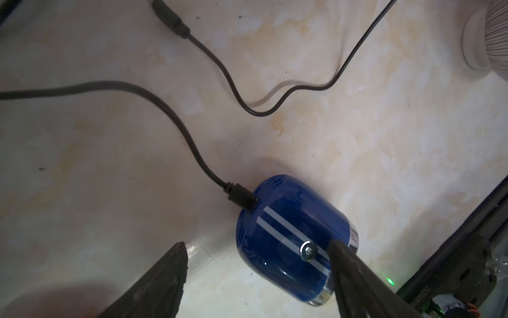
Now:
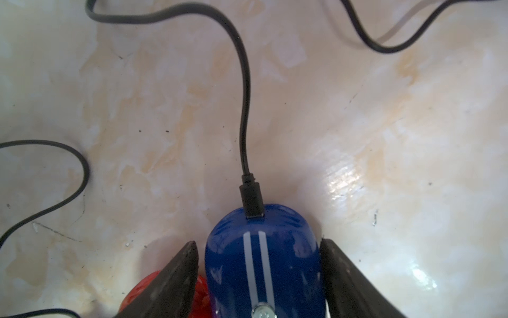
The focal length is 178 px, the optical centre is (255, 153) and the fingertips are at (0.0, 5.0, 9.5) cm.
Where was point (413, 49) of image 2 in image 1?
[278, 112]
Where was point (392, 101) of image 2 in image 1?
[268, 146]
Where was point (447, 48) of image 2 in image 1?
[298, 113]
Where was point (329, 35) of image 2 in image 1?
[221, 94]
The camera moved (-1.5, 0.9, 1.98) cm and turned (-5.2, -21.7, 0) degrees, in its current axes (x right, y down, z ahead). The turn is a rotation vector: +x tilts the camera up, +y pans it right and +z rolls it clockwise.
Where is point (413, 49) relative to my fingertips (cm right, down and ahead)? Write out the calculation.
Same point in image 1: (278, 112)
Lens distortion: small
Corrected for the turn = (278, 112) rotated by (5.2, 21.7, 0) degrees = (356, 87)
Disparity in x = 356 - 413 = -57 px
Pixels from centre = 356 - 255 = 101 px
Depth = (focal length * move right - pixels from centre * move ahead) / disparity = (178 * (-1.5) - 101 * 1.98) / (-57) = (-267 - 199.98) / (-57) = -466.98 / (-57) = 8.2 cm
Right of the camera ~ 7.4 cm
Down from the camera ~ -4.5 cm
From the fingertips = (right, down, depth) - fingertips = (7.4, -4.5, 8.2) - (0.0, 5.0, 9.5) = (7.4, -9.5, -1.3) cm
Would closing now pinch that exact spot? no
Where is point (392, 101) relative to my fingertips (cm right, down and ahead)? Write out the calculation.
Same point in image 1: (268, 146)
Lens distortion: small
Corrected for the turn = (268, 146) rotated by (5.2, 21.7, 0) degrees = (342, 128)
Disparity in x = 342 - 392 = -50 px
Pixels from centre = 342 - 255 = 87 px
Depth = (focal length * move right - pixels from centre * move ahead) / disparity = (178 * (-1.5) - 87 * 1.98) / (-50) = (-267 - 172.26) / (-50) = -439.26 / (-50) = 8.8 cm
Right of the camera ~ 6.8 cm
Down from the camera ~ -2.4 cm
From the fingertips = (right, down, depth) - fingertips = (6.8, -2.4, 8.8) - (0.0, 5.0, 9.5) = (6.8, -7.4, -0.7) cm
Would closing now pinch that exact spot? no
